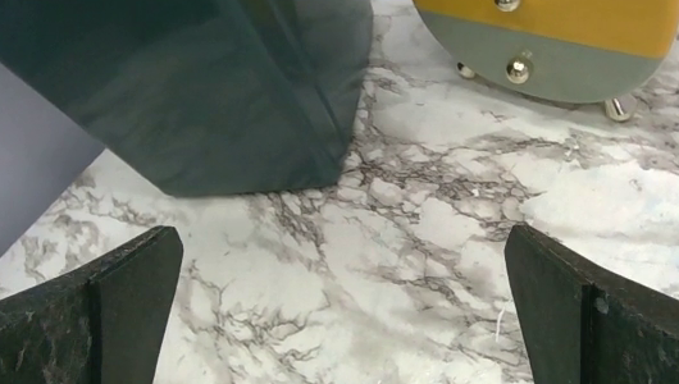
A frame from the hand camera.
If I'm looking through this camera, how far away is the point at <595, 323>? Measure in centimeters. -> 9.4 cm
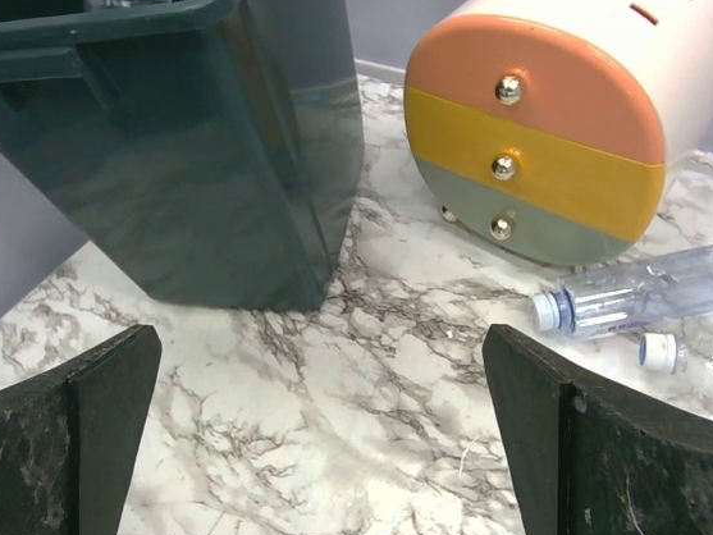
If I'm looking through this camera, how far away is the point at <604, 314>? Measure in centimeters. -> 49.0 cm
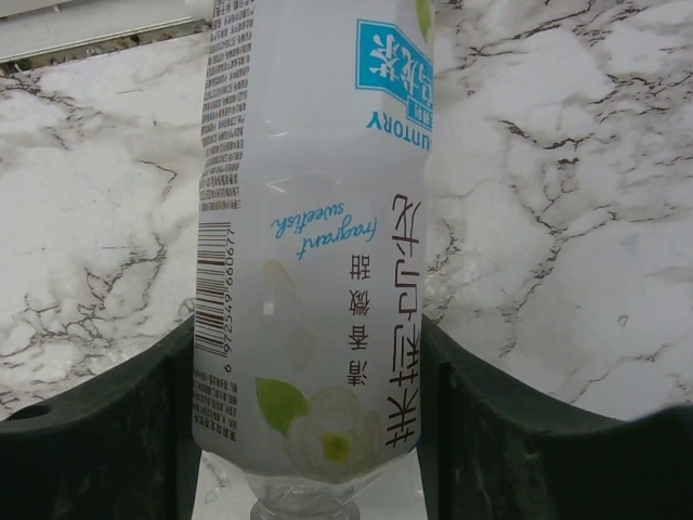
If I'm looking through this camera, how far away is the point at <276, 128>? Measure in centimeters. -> 9.7 cm
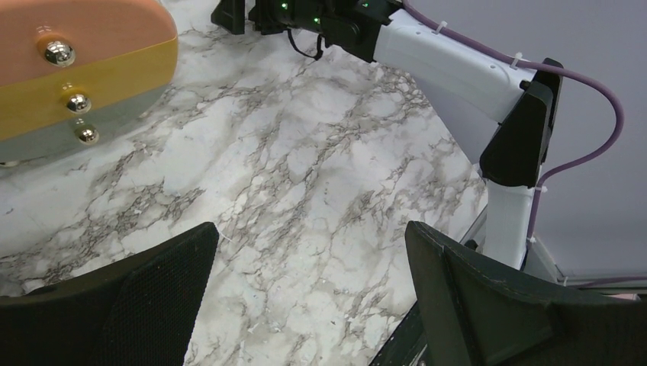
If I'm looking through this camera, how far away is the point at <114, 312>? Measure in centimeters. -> 7.6 cm
